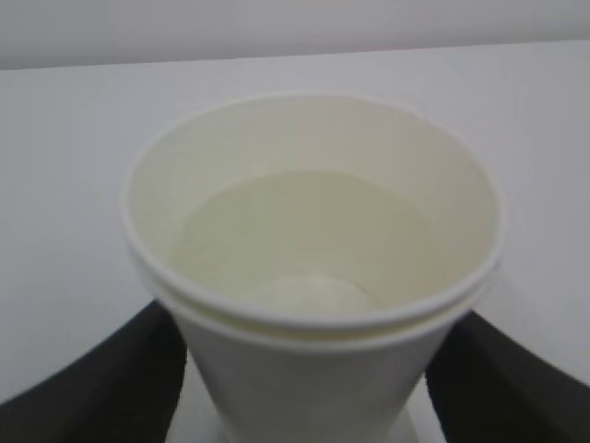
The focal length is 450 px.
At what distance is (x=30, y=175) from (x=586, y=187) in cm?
29.5

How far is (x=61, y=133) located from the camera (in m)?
0.28

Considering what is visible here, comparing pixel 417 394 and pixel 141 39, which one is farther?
pixel 141 39

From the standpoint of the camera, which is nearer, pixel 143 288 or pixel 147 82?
pixel 143 288

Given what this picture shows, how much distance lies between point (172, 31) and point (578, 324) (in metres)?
0.33

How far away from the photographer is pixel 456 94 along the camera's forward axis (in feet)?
1.07

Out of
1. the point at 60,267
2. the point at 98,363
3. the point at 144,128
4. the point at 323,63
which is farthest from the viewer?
the point at 323,63

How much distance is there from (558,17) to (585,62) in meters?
0.05

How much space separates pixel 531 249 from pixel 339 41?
24.5 cm

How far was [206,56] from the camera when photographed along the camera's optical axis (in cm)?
37.2

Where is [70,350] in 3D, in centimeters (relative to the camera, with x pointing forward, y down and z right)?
(16.2, 5.1, -8.0)

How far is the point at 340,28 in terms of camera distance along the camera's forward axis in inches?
14.60

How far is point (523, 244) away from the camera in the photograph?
205 millimetres

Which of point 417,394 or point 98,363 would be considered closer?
point 98,363

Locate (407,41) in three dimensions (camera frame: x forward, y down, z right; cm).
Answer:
(38.9, -14.1, 9.6)

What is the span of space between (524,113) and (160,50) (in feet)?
0.90

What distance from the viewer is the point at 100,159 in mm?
262

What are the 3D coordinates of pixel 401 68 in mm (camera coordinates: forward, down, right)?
(361, -109, 84)

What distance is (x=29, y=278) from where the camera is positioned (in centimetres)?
18.9

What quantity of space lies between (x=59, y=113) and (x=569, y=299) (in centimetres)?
30.8

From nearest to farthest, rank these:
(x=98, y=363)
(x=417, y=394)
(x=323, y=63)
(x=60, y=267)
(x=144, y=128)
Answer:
(x=98, y=363) → (x=417, y=394) → (x=60, y=267) → (x=144, y=128) → (x=323, y=63)

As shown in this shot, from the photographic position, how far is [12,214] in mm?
222

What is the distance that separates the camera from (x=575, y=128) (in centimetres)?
28.7
